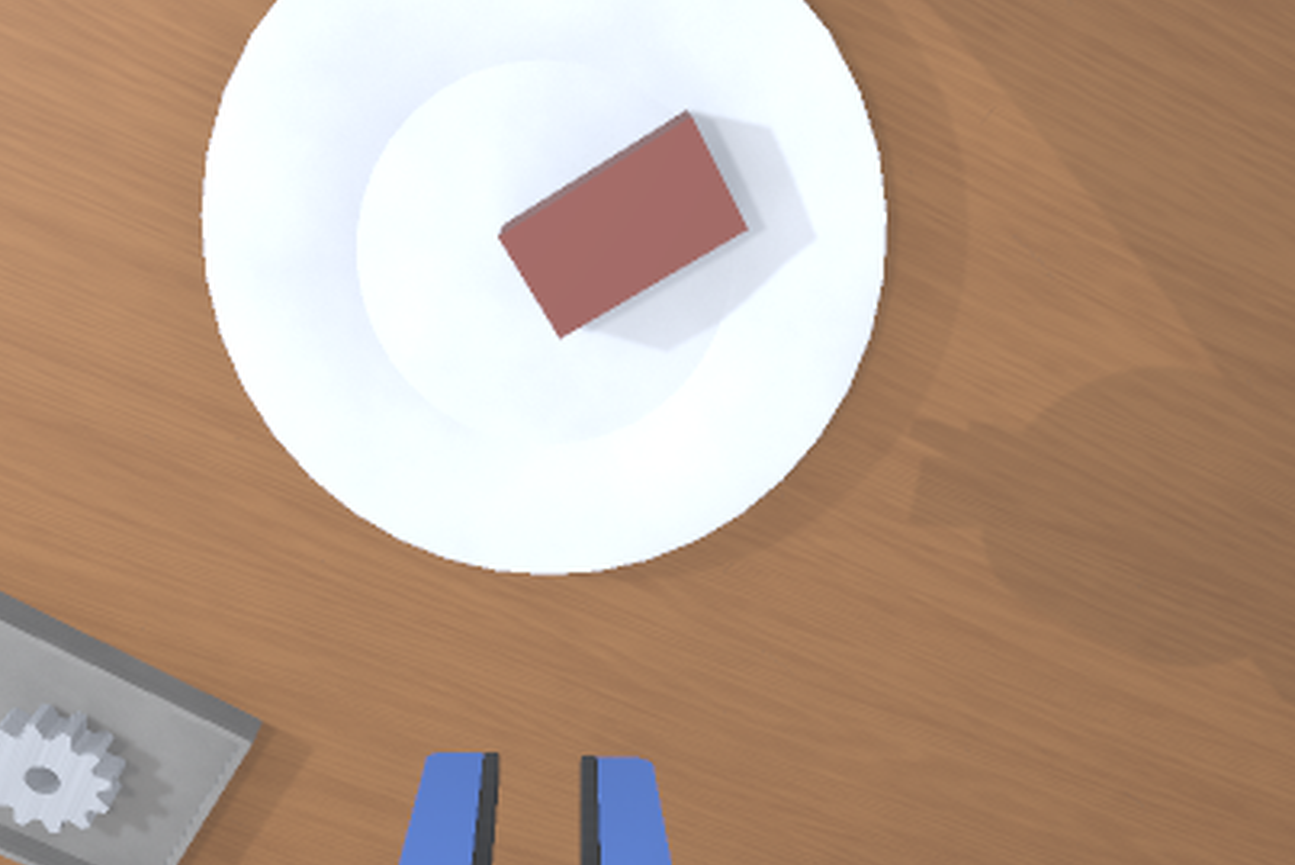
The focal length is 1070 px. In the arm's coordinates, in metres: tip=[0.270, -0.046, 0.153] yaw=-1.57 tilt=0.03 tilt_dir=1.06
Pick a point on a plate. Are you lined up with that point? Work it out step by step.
Plate: pixel (483, 120)
Where the gripper would land: (572, 288)
Error right in the image ≈ -0.029 m
Error up in the image ≈ 0.044 m
Image right, in the arm's axes = (cos(yaw), sin(yaw)) = (cos(-1.57), sin(-1.57)) = (0.001, -1.000)
Image up, in the arm's axes = (-sin(yaw), cos(yaw)) = (1.000, 0.001)
Move = error right · image right + error up · image up = -0.029 · (0.001, -1.000) + 0.044 · (1.000, 0.001) = (0.044, 0.029) m
New position = tip + move = (0.270, -0.046) + (0.044, 0.029) = (0.314, -0.017) m
Distance to move = √(0.044² + 0.029²) = 0.053 m
Lined up (within 0.02 m)? 0.053 ≥ 0.02, so no
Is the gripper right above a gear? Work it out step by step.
Gear: pixel (49, 766)
Where the gripper would land: (572, 288)
Error right in the image ≈ -0.200 m
Error up in the image ≈ -0.201 m
Image right, in the arm's axes = (cos(yaw), sin(yaw)) = (cos(-1.57), sin(-1.57)) = (0.001, -1.000)
Image up, in the arm's axes = (-sin(yaw), cos(yaw)) = (1.000, 0.001)
Move = error right · image right + error up · image up = -0.200 · (0.001, -1.000) + (-0.201) · (1.000, 0.001) = (-0.201, 0.200) m
New position = tip + move = (0.270, -0.046) + (-0.201, 0.200) = (0.069, 0.154) m
Distance to move = √((-0.201)² + 0.200²) = 0.284 m
Lined up (within 0.02 m)? 0.284 ≥ 0.02, so no
